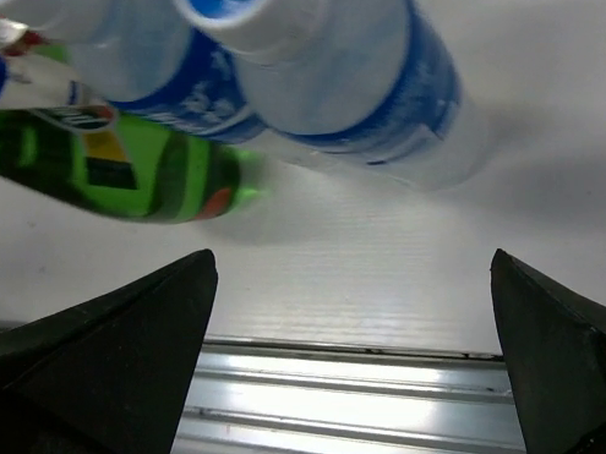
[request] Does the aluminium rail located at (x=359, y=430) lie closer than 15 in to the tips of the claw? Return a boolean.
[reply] true
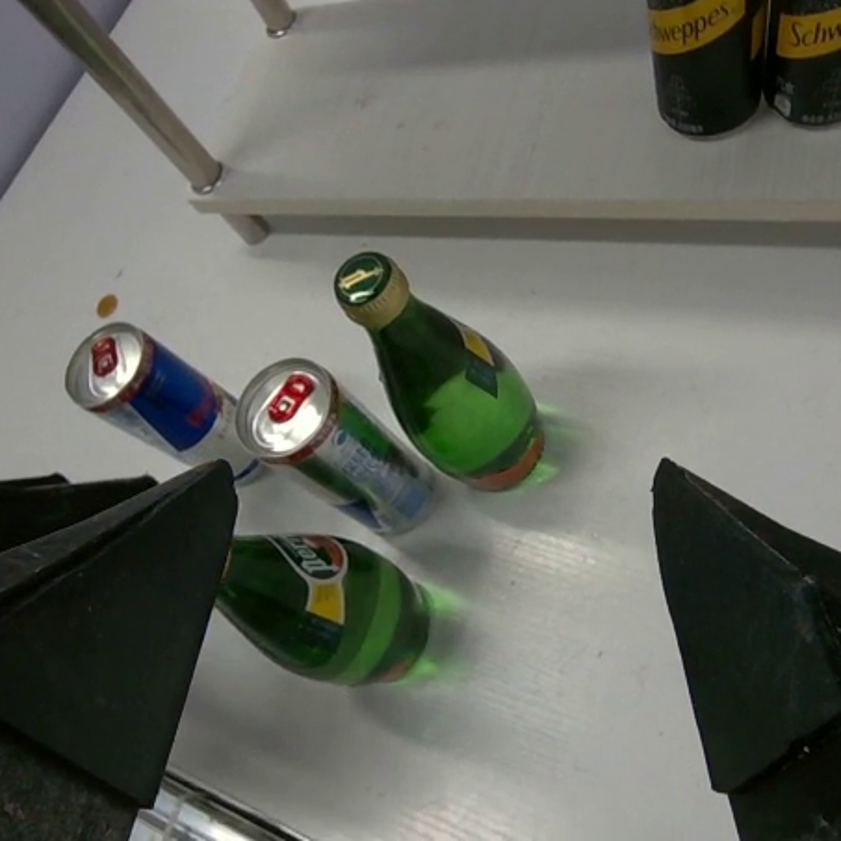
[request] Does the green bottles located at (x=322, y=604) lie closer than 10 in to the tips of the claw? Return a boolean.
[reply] true
